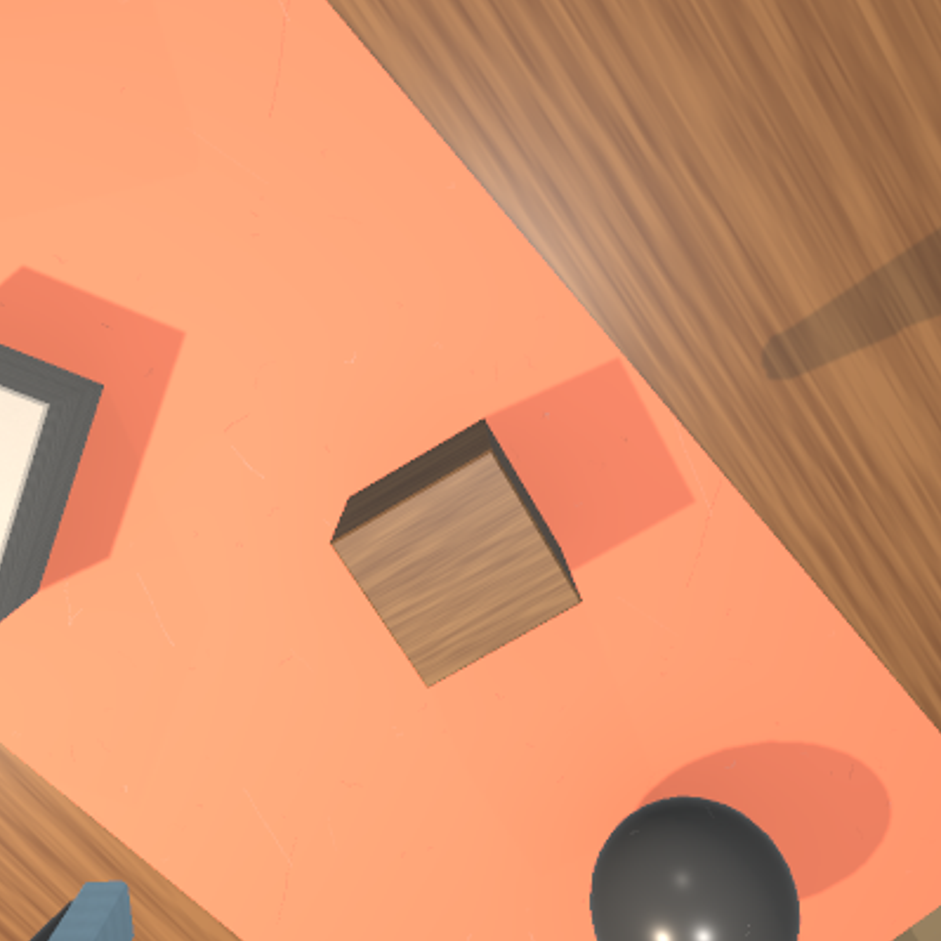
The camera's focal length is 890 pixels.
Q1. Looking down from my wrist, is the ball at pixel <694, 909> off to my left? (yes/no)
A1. no

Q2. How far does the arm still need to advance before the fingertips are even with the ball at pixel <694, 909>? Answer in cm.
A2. 10 centimeters

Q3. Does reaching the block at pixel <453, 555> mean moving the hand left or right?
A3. left

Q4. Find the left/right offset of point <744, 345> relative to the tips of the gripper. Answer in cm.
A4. right 7 centimeters

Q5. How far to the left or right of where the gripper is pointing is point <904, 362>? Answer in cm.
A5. right 11 centimeters

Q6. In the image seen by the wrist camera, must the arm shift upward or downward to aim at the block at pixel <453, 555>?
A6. up

